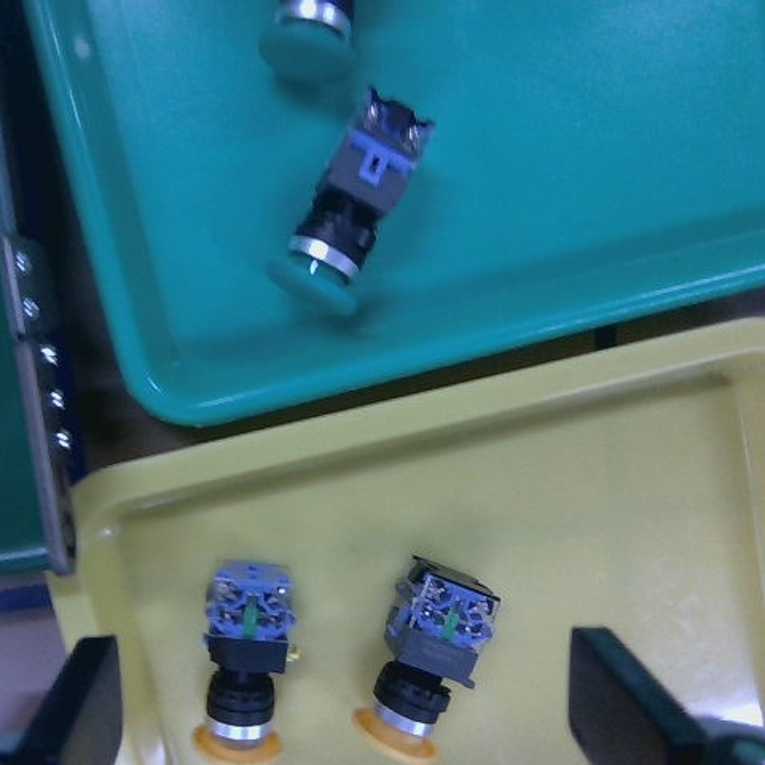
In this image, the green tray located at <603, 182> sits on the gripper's right.
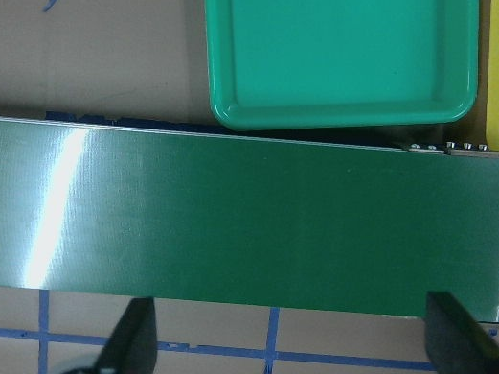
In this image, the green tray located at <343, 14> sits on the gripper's right.
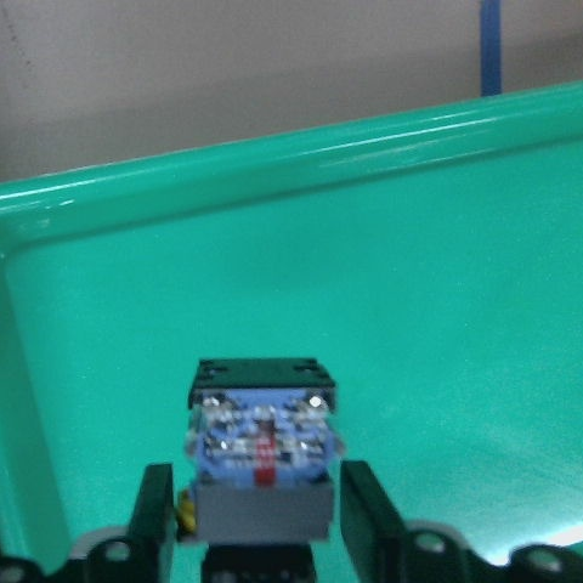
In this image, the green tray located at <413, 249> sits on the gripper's right.
